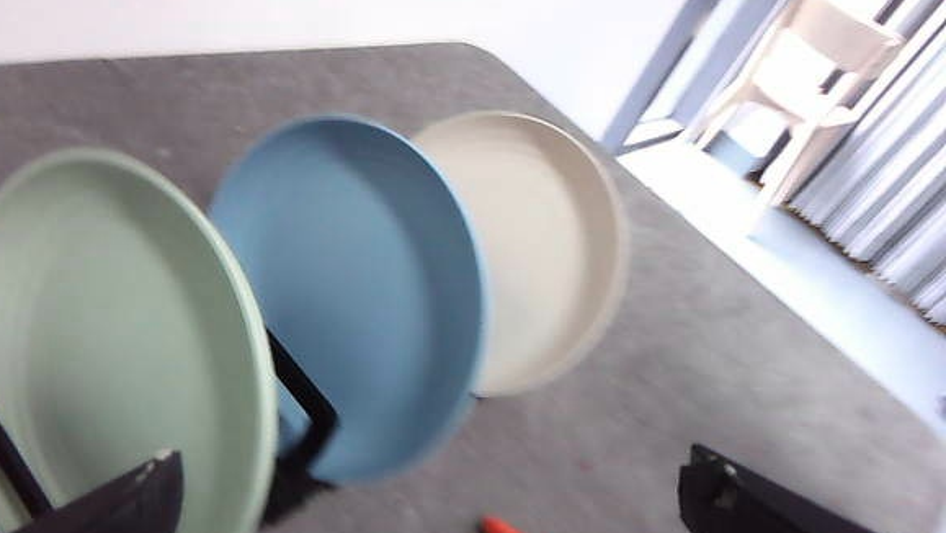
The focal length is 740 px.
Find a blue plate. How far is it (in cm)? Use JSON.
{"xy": [348, 232], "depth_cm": 45.2}
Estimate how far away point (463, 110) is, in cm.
88.3
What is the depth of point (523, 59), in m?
1.191
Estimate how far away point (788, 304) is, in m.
0.877
